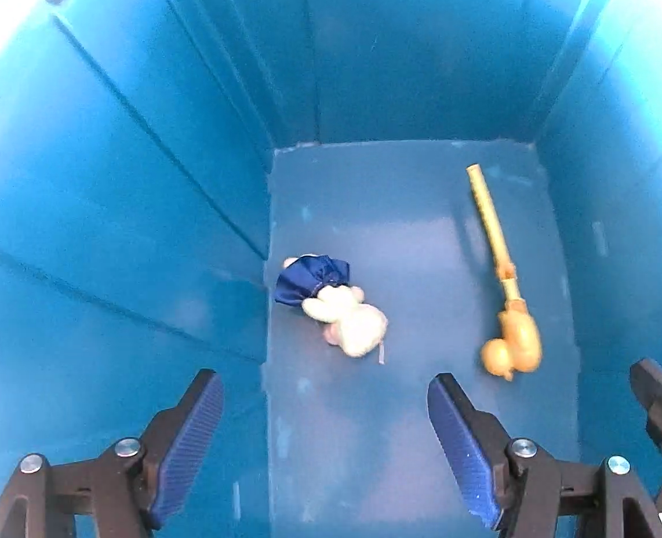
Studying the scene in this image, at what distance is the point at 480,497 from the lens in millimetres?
69

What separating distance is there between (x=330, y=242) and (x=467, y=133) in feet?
0.656

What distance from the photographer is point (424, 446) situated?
0.282 m

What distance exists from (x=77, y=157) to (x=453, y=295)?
0.308m

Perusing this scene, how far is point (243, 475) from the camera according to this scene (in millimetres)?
240

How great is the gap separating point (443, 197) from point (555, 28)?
0.212m

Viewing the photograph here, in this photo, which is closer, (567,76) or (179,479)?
(179,479)

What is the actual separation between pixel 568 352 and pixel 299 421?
27.0cm

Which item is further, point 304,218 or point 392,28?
point 304,218

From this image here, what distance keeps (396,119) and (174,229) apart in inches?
10.24

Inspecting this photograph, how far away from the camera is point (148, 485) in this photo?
0.063 meters

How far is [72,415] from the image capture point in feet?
0.337

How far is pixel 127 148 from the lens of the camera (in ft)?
0.497

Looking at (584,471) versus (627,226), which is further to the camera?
(627,226)

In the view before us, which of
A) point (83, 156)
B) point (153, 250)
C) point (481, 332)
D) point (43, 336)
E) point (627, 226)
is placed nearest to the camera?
point (43, 336)

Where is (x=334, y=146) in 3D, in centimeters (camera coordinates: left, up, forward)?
(-0.5, 13.5, 37.8)

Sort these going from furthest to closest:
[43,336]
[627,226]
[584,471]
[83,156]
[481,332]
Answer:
[481,332], [627,226], [83,156], [43,336], [584,471]

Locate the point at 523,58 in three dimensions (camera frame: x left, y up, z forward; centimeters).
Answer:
(-18.2, 20.0, 25.8)

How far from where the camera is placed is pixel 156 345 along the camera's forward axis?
167mm

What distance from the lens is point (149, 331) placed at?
0.162 metres

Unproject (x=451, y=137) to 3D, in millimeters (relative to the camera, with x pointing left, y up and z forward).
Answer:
(-136, 149, 368)

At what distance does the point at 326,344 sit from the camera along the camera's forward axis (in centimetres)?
31.7

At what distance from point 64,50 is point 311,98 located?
0.255 metres
